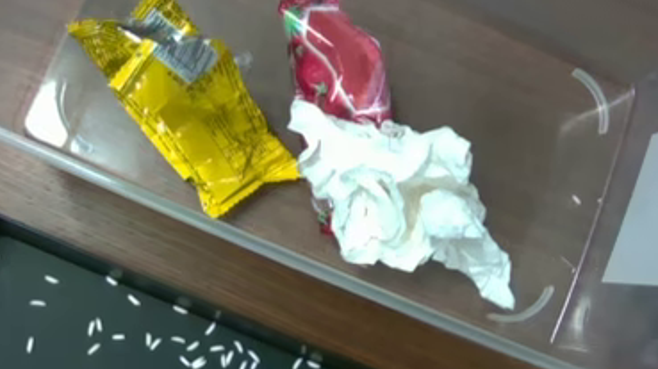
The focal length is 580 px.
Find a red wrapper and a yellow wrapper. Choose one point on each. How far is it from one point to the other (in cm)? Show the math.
Red wrapper: at (334, 52), depth: about 25.9 cm
Yellow wrapper: at (182, 98), depth: about 24.3 cm
Offset in the image plane: about 6.8 cm
Depth offset = 25.9 - 24.3 = 1.6 cm
Distance = sqrt(offset in the image plane^2 + depth offset^2) = sqrt(6.8^2 + 1.6^2) = 7.0 cm
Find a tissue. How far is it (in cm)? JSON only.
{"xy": [407, 204], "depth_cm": 24.9}
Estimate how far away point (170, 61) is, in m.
0.224
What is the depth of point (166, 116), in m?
0.248
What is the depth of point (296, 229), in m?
0.291
